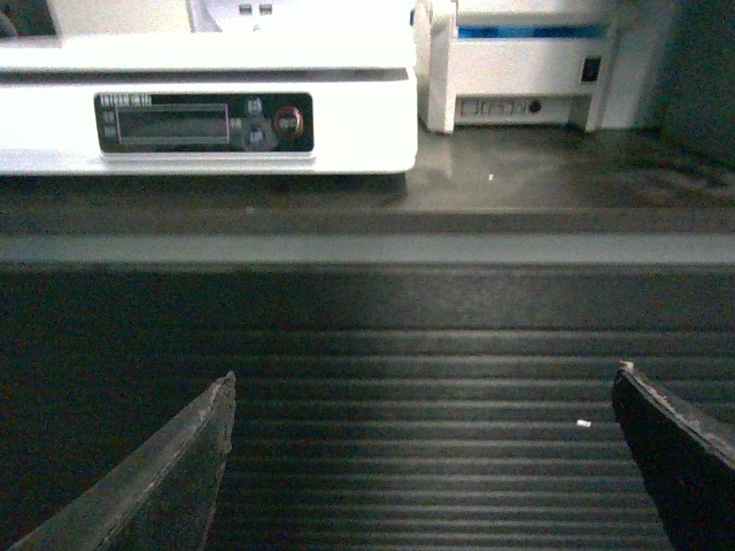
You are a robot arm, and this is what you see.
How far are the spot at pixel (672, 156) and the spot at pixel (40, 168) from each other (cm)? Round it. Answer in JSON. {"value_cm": 47}
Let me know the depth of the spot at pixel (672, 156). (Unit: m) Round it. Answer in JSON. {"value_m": 0.38}
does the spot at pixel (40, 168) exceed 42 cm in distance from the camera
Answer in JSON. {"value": false}
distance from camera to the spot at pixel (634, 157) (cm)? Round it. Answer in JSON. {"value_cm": 39}
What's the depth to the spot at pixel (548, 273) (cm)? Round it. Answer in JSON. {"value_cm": 31}
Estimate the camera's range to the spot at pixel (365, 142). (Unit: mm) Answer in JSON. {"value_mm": 291}
